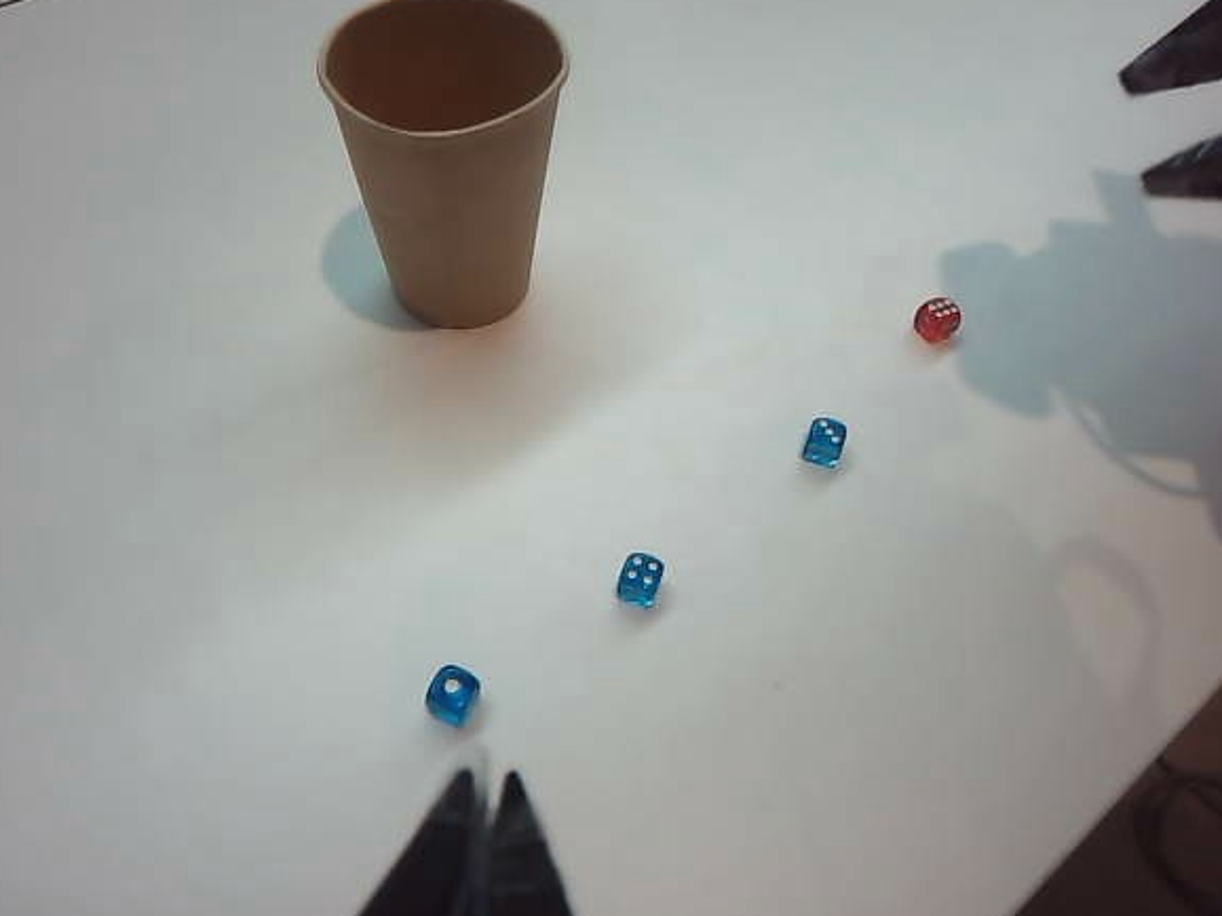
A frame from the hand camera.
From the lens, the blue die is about 25.6 cm away.
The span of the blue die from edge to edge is 1.4 cm.
